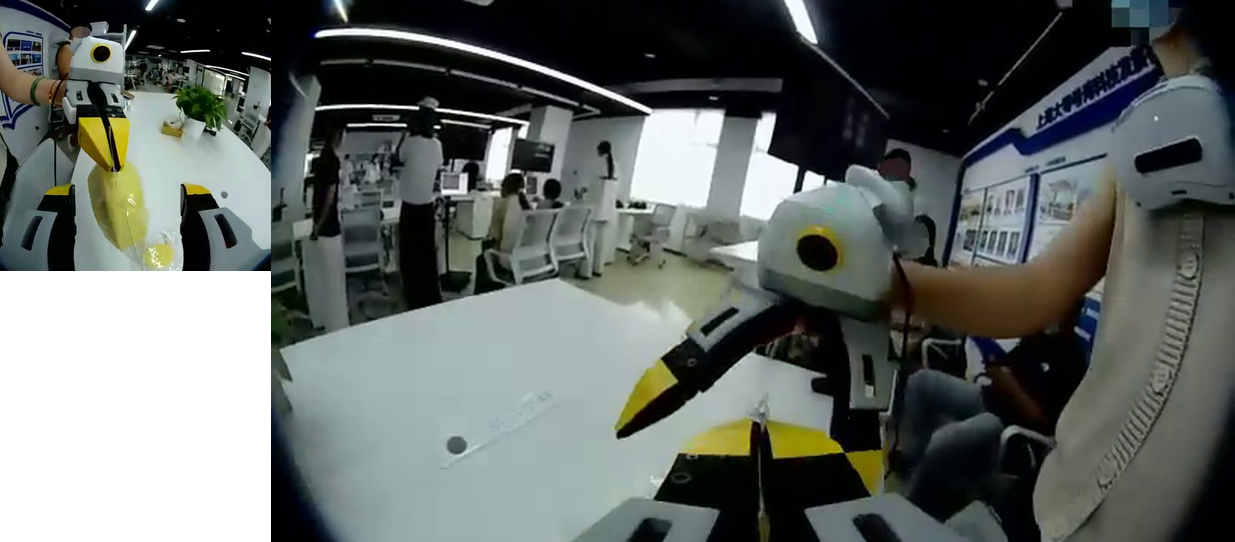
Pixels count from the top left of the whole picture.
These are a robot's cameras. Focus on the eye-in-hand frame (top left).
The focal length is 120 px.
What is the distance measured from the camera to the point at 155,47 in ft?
15.150

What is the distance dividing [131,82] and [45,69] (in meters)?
3.957

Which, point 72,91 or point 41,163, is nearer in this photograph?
point 72,91

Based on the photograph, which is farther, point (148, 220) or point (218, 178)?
point (218, 178)

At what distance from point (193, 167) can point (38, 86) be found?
625mm

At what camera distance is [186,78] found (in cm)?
504.5

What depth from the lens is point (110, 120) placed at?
108mm

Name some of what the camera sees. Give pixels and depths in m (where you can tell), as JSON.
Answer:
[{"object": "large yellow silicone block", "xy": [119, 205], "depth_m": 0.085}, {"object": "small round yellow silicone block", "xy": [158, 255]}, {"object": "white table", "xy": [183, 164], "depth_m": 0.509}, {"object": "potted plant", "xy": [199, 106], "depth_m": 0.555}]

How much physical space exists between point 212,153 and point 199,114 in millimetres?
235

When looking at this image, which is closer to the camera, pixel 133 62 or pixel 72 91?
pixel 72 91

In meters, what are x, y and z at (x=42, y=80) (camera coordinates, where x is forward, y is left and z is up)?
(0.189, 0.212, 0.127)

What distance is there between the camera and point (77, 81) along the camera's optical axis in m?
0.138

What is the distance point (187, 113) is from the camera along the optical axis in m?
0.658

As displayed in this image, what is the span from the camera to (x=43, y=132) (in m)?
1.720

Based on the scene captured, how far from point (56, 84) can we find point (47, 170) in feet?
0.974

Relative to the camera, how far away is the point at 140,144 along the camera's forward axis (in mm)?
617

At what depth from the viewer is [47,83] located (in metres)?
0.190

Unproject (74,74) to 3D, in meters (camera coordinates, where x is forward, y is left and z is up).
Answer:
(0.130, 0.081, 0.083)
